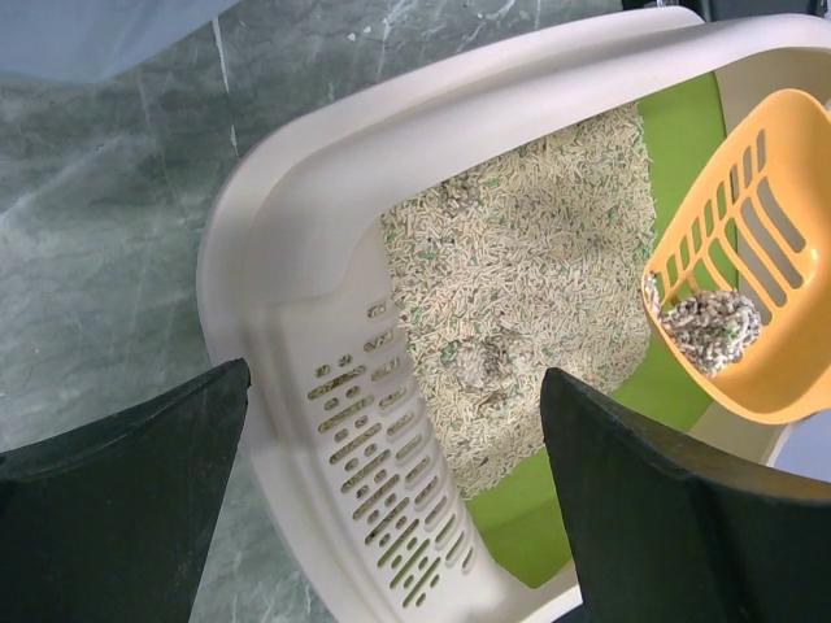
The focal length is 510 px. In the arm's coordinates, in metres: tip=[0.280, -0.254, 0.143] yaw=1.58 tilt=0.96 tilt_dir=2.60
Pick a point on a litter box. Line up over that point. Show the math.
Litter box: at (377, 525)
Where the gripper would land: (334, 355)
Gap right in the picture ≈ 0.019 m
Gap up in the picture ≈ -0.069 m
Picture right, in the arm's axes = (cos(yaw), sin(yaw)) = (cos(1.58), sin(1.58)) = (-0.009, 1.000)
Picture up, in the arm's axes = (-sin(yaw), cos(yaw)) = (-1.000, -0.009)
Move = gap right × picture right + gap up × picture up = 0.019 × (-0.009, 1.000) + (-0.069) × (-1.000, -0.009) = (0.069, 0.020) m
Target = tip + move = (0.280, -0.254) + (0.069, 0.020) = (0.349, -0.234) m
Length of the move = √(0.069² + 0.020²) = 0.072 m
Lined up before the move (within 0.02 m)? 0.072 ≥ 0.02, so no
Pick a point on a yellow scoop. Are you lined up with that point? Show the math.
Yellow scoop: at (751, 221)
Where the gripper would land: (334, 355)
Gap right in the picture ≈ 0.147 m
Gap up in the picture ≈ 0.051 m
Picture right, in the arm's axes = (cos(yaw), sin(yaw)) = (cos(1.58), sin(1.58)) = (-0.009, 1.000)
Picture up, in the arm's axes = (-sin(yaw), cos(yaw)) = (-1.000, -0.009)
Move = gap right × picture right + gap up × picture up = 0.147 × (-0.009, 1.000) + 0.051 × (-1.000, -0.009) = (-0.052, 0.147) m
Target = tip + move = (0.280, -0.254) + (-0.052, 0.147) = (0.228, -0.107) m
Length of the move = √((-0.052)² + 0.147²) = 0.156 m
Lined up (within 0.02 m)? 0.156 ≥ 0.02, so no
